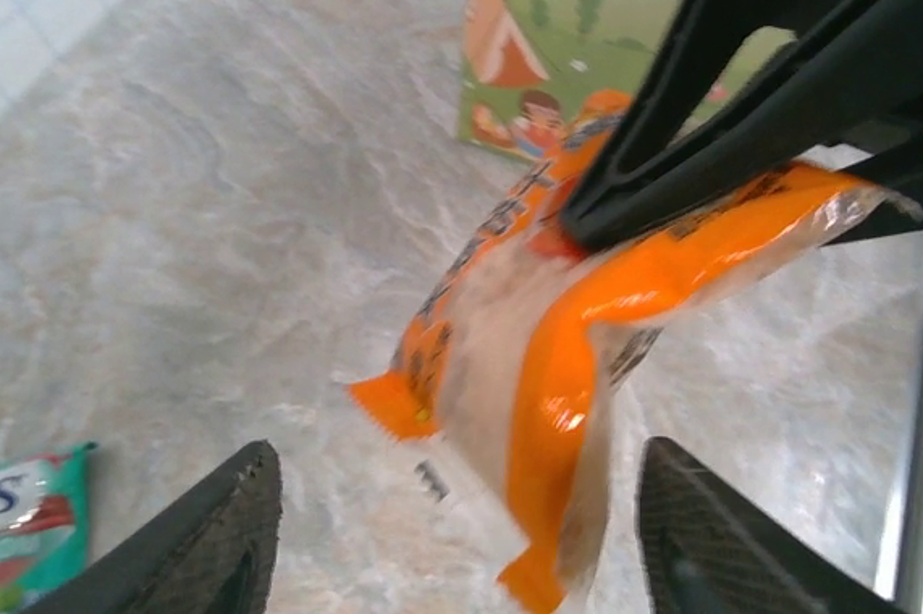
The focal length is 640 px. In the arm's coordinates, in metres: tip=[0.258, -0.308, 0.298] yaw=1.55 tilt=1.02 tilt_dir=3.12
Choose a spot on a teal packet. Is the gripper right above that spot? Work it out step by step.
Teal packet: pixel (0, 527)
Spot straight below the gripper: (463, 588)
Offset right in the image ≈ -0.253 m
Offset up in the image ≈ 0.029 m
Image right, in the arm's axes = (cos(yaw), sin(yaw)) = (cos(1.55), sin(1.55)) = (0.021, 1.000)
Image up, in the arm's axes = (-sin(yaw), cos(yaw)) = (-1.000, 0.021)
Move = offset right * image right + offset up * image up = -0.253 * (0.021, 1.000) + 0.029 * (-1.000, 0.021) = (-0.034, -0.252) m
Target = tip + move = (0.258, -0.308) + (-0.034, -0.252) = (0.224, -0.560) m
Distance to move = sqrt((-0.034)^2 + (-0.252)^2) = 0.254 m
Lined up (within 0.02 m)? 0.254 >= 0.02, so no
